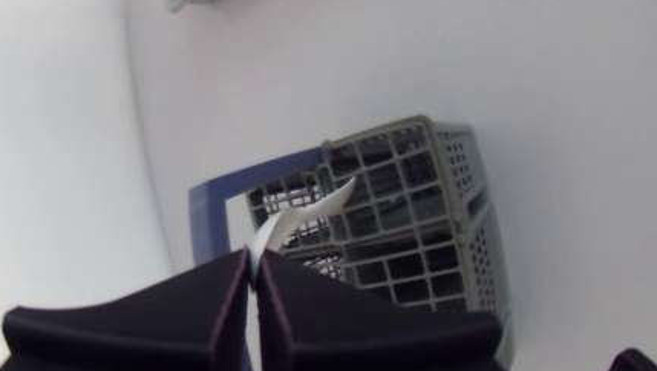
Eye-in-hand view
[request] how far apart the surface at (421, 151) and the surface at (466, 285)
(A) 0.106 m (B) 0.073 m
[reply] B
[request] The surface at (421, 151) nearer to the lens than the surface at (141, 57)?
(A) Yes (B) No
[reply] A
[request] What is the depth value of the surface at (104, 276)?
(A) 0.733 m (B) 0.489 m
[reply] B
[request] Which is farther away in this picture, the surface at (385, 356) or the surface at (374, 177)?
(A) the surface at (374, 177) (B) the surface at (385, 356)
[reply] A
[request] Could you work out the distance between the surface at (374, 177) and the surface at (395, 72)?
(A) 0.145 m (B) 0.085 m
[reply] A
